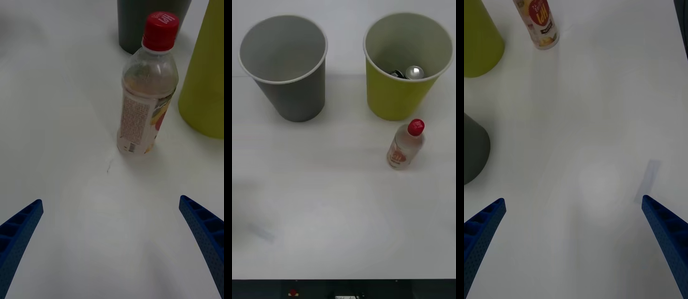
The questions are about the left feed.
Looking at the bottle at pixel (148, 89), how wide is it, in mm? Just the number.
63

